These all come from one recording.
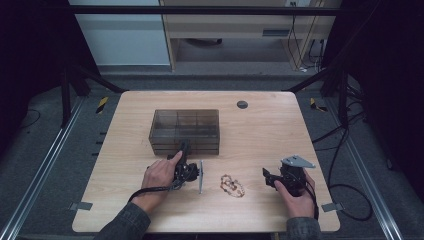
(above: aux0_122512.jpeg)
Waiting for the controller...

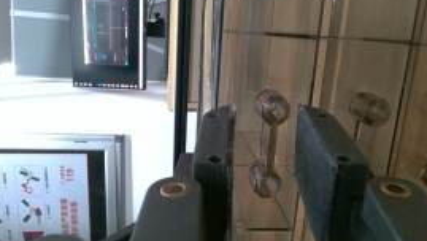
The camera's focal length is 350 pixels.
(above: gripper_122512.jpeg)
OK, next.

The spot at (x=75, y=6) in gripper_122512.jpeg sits 170 cm from the camera.
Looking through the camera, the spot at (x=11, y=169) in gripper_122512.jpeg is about 143 cm away.
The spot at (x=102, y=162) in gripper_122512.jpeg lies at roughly 142 cm from the camera.
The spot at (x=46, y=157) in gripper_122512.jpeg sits 142 cm from the camera.
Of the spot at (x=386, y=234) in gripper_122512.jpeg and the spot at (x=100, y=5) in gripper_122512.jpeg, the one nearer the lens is the spot at (x=386, y=234) in gripper_122512.jpeg.
